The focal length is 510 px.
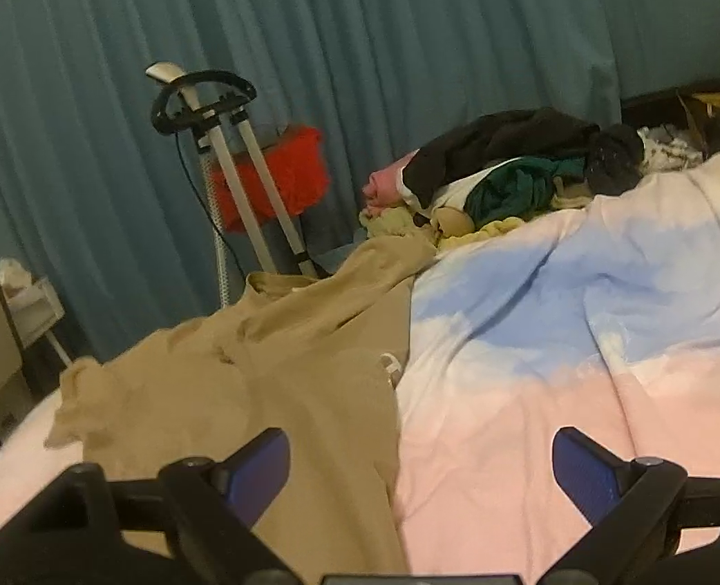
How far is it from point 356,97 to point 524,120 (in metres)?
0.548

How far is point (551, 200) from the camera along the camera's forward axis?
3.813 ft

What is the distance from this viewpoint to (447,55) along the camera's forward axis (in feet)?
4.692

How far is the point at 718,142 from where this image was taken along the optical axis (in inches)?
33.88

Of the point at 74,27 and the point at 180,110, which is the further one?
the point at 74,27

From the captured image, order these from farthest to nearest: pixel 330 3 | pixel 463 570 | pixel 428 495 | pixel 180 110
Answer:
pixel 330 3 → pixel 180 110 → pixel 428 495 → pixel 463 570

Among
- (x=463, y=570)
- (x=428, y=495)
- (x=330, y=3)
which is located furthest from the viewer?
(x=330, y=3)

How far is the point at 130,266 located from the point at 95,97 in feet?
1.998

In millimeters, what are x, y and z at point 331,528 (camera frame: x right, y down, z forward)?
(-20, 141, 286)

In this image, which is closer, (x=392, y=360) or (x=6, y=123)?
(x=392, y=360)

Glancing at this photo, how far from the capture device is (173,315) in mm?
1738

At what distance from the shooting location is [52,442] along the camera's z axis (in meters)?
0.526

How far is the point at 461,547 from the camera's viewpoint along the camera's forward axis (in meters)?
0.248

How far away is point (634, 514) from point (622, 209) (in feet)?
1.772

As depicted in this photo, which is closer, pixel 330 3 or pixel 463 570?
pixel 463 570

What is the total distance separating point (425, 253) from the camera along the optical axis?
1.895ft

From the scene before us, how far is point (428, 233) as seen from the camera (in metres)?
1.260

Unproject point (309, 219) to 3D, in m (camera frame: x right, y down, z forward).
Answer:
(-0.149, -0.213, 1.484)

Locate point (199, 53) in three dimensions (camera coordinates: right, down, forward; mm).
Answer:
(-522, -750, 1445)

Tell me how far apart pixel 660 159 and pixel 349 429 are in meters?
1.128

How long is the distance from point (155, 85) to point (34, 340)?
0.947 m

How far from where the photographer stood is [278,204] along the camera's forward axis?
1.291m

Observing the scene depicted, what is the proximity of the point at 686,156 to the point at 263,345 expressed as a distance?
1155mm
